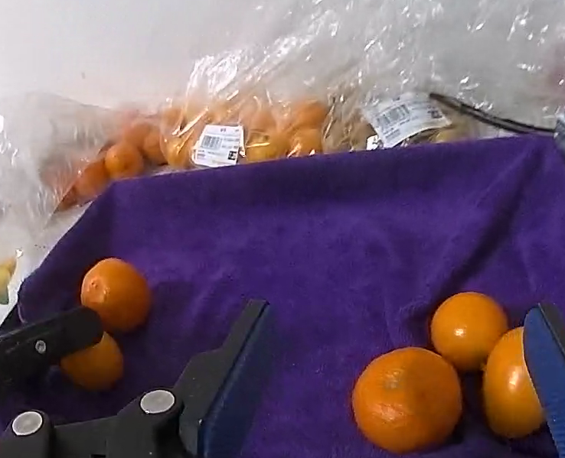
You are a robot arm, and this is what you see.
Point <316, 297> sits 24.3 cm from the camera.
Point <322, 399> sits 19.2 cm from the camera.
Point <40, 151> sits 37.2 cm from the camera.
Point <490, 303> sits 17.2 cm from the camera.
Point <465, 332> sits 16.8 cm from the camera.
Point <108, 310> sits 24.9 cm from the camera.
